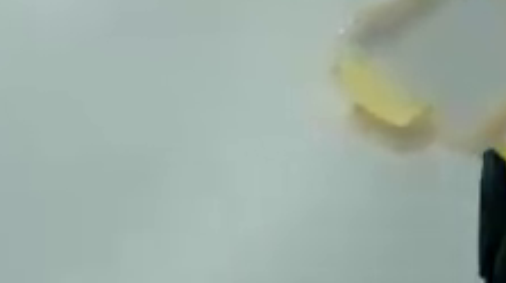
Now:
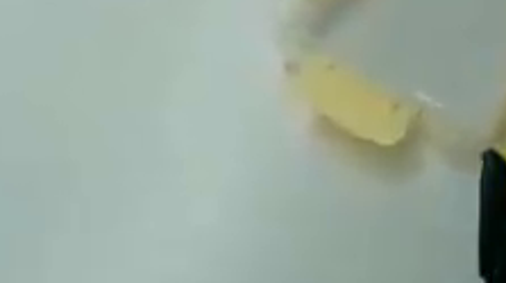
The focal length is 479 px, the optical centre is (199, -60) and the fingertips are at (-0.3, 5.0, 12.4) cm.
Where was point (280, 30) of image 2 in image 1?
[330, 55]
